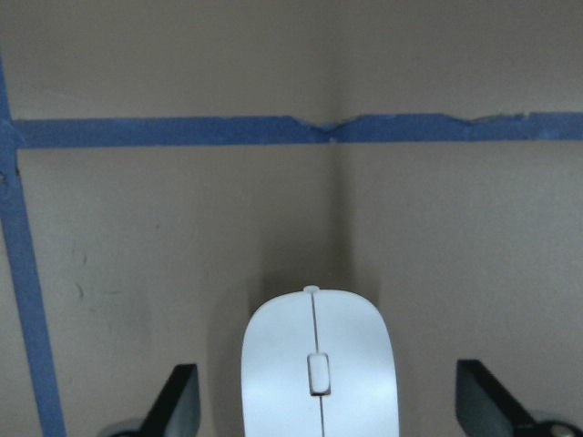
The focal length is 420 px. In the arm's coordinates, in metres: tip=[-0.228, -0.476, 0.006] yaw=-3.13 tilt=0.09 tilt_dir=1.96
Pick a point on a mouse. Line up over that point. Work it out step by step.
Mouse: at (318, 363)
Where the gripper would land: (324, 370)
Gap right in the picture ≈ -0.003 m
Gap up in the picture ≈ 0.008 m
Picture right, in the arm's axes = (cos(yaw), sin(yaw)) = (cos(-3.13), sin(-3.13)) = (-1.000, -0.012)
Picture up, in the arm's axes = (-sin(yaw), cos(yaw)) = (0.012, -1.000)
Move = gap right × picture right + gap up × picture up = -0.003 × (-1.000, -0.012) + 0.008 × (0.012, -1.000) = (0.003, -0.008) m
New position = tip + move = (-0.228, -0.476) + (0.003, -0.008) = (-0.225, -0.484) m
Length of the move = √(0.003² + (-0.008)²) = 0.009 m
Lined up before moving (within 0.02 m)? 0.009 < 0.02, so yes
